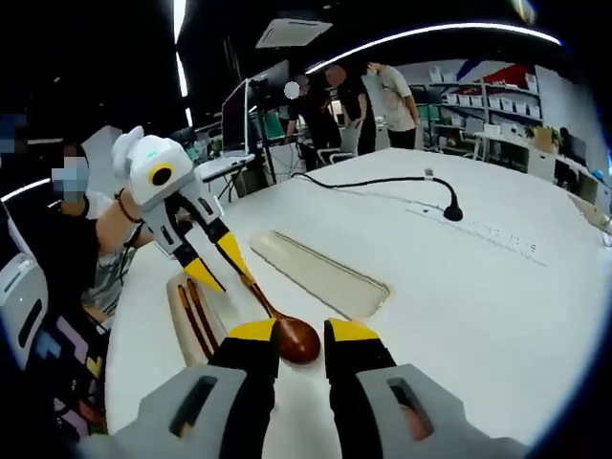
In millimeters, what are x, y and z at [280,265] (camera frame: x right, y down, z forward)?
(-31, 51, 280)

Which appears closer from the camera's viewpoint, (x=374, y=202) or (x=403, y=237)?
(x=403, y=237)

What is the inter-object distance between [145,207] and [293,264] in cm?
20.4

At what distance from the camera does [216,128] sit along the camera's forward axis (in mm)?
4555

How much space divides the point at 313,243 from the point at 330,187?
0.249m

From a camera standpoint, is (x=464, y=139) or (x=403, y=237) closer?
(x=403, y=237)

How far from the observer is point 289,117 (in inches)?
80.52

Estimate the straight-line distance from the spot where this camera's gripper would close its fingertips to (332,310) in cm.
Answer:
7.5

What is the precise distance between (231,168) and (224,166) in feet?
0.078

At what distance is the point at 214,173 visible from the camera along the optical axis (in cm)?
51.2

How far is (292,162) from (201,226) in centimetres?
194.8

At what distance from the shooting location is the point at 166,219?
0.190m

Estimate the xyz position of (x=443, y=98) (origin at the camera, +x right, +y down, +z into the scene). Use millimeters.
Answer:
(3195, -2972, 3017)

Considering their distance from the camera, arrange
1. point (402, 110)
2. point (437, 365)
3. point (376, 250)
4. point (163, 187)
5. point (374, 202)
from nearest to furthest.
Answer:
point (437, 365) → point (163, 187) → point (376, 250) → point (374, 202) → point (402, 110)

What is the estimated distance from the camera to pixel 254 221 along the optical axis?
1.436 ft

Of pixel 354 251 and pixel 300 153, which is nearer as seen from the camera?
pixel 354 251

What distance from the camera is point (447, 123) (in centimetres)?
325.8

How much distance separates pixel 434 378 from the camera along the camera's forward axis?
0.099m

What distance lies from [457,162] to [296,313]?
0.770m

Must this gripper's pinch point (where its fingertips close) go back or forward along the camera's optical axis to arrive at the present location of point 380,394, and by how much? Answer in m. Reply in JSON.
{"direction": "back", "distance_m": 0.087}

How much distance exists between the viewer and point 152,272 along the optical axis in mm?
337

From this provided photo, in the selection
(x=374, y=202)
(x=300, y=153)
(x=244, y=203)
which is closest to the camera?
(x=374, y=202)

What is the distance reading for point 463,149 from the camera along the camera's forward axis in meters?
3.100

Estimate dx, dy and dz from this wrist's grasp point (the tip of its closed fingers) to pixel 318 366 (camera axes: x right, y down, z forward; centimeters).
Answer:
(0.2, 6.1, 1.4)

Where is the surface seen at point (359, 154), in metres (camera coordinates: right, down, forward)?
(0.579, -0.773, 1.923)

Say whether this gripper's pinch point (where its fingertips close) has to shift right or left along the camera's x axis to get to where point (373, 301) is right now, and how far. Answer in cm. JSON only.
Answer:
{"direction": "right", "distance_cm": 6.2}

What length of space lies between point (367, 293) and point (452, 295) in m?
0.098
